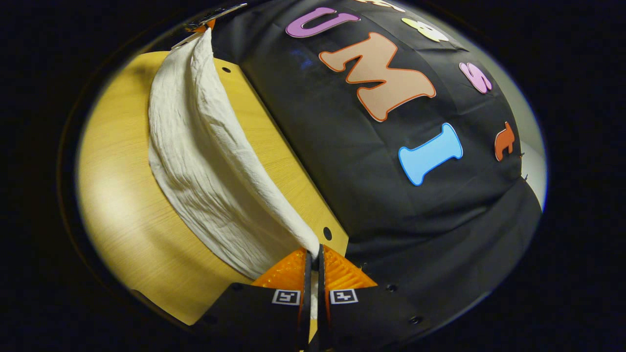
(1) Guess how far point column 304, row 127 is from the lens.
Solution: About 56.5cm.
(2) How far are point column 400, row 248 and point column 276, row 175 from each other?
Solution: Best guess: 71.1cm.
(3) How far is point column 367, row 94 from point column 433, row 110?
Solution: approx 25.5cm
(4) Give me the range from the camera to point column 362, row 152.
Solution: Estimated at 52.7cm.
(5) Can you tell how far point column 364, row 212 is from the camera?
Solution: Its depth is about 61.2cm.
(6) Is point column 400, row 248 set back farther from the camera than point column 367, row 94? Answer yes or no.
Solution: yes
(7) What's the distance from my viewpoint to point column 433, row 110?
Solution: Approximately 38.5cm.
(8) How far from the camera would you say point column 276, row 175 is?
Solution: 46.3cm or so.
